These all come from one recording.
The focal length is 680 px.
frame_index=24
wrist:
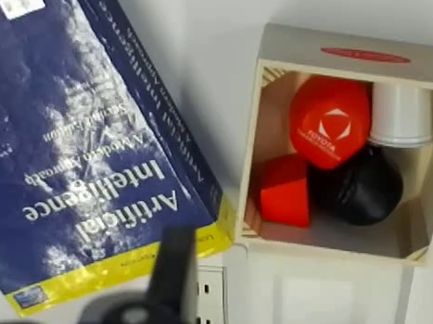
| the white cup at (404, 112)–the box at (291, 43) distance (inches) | 3.2 |
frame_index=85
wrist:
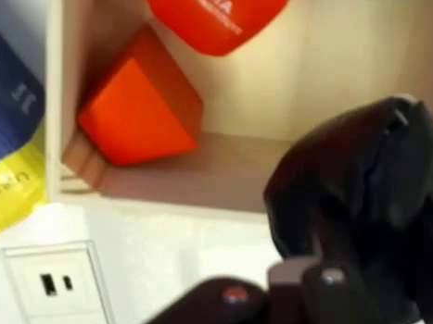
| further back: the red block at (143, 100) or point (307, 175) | red block at (143, 100) |
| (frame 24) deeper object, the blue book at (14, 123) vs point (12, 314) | point (12, 314) |
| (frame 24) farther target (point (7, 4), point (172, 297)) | point (7, 4) |
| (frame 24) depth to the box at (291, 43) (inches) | 16.2 |
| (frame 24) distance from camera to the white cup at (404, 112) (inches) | 16.3 |
